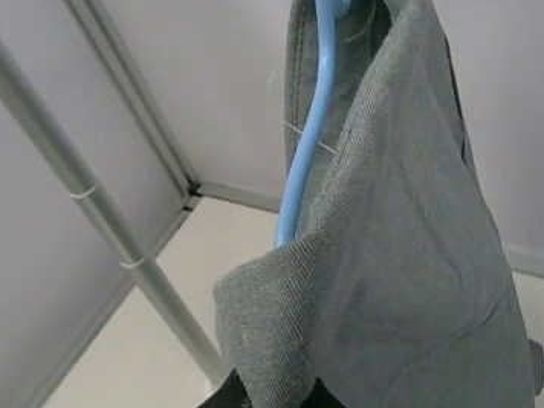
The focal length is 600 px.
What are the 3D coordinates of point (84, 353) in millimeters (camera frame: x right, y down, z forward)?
(-239, 192, 755)

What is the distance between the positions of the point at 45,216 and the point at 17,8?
241 millimetres

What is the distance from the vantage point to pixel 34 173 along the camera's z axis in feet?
2.43

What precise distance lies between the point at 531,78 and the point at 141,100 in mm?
513

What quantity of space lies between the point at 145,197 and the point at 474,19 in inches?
21.65

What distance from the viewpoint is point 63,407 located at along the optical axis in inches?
27.76

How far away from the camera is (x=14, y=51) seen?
27.38 inches

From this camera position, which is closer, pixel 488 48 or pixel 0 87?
pixel 0 87

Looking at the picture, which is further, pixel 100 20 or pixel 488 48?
pixel 100 20

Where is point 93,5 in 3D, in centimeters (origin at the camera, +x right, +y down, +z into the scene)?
(-21.1, -23.4, 74.5)

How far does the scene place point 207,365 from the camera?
58.3cm

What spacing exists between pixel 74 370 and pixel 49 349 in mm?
85

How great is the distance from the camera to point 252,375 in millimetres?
93

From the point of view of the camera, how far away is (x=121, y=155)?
0.85 meters

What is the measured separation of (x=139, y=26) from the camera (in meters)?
0.74

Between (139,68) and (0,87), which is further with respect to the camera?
(139,68)

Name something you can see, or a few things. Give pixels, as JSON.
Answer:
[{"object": "blue wire hanger", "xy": [321, 98]}]

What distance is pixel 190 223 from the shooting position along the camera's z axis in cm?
86.5
